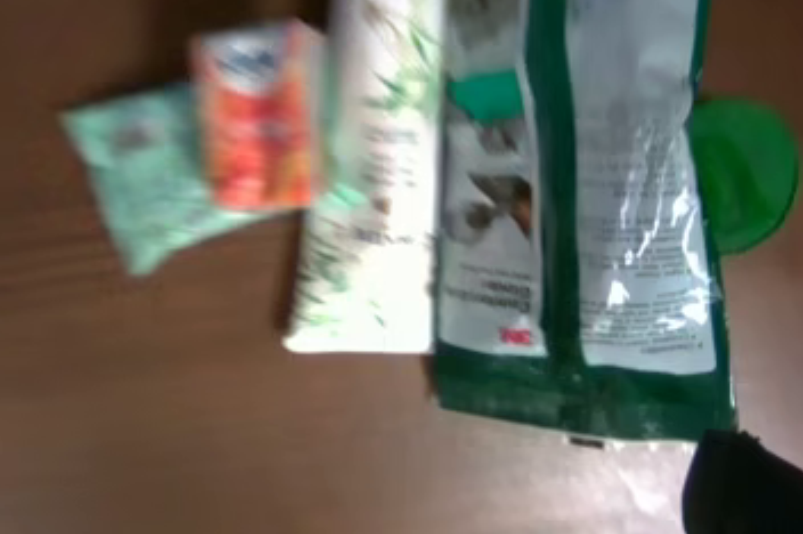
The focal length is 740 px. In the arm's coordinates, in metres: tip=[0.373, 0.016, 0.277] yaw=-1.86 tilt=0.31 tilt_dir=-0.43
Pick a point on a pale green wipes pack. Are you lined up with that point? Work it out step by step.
Pale green wipes pack: at (135, 133)
Spot straight below the gripper: (281, 201)
Gap right in the picture ≈ -0.066 m
Gap up in the picture ≈ 0.035 m
Picture right, in the arm's axes = (cos(yaw), sin(yaw)) = (cos(-1.86), sin(-1.86)) = (-0.285, -0.958)
Picture up, in the arm's axes = (-sin(yaw), cos(yaw)) = (0.958, -0.285)
Move = gap right × picture right + gap up × picture up = -0.066 × (-0.285, -0.958) + 0.035 × (0.958, -0.285) = (0.052, 0.053) m
New position = tip + move = (0.373, 0.016) + (0.052, 0.053) = (0.425, 0.069) m
Length of the move = √(0.052² + 0.053²) = 0.074 m
Lined up (within 0.02 m)? 0.074 ≥ 0.02, so no
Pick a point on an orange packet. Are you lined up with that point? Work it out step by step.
Orange packet: at (256, 65)
Spot straight below the gripper: (281, 201)
Gap right in the picture ≈ -0.011 m
Gap up in the picture ≈ 0.064 m
Picture right, in the arm's axes = (cos(yaw), sin(yaw)) = (cos(-1.86), sin(-1.86)) = (-0.285, -0.958)
Picture up, in the arm's axes = (-sin(yaw), cos(yaw)) = (0.958, -0.285)
Move = gap right × picture right + gap up × picture up = -0.011 × (-0.285, -0.958) + 0.064 × (0.958, -0.285) = (0.064, -0.008) m
New position = tip + move = (0.373, 0.016) + (0.064, -0.008) = (0.437, 0.008) m
Length of the move = √(0.064² + (-0.008)²) = 0.064 m
Lined up (within 0.02 m)? 0.064 ≥ 0.02, so no
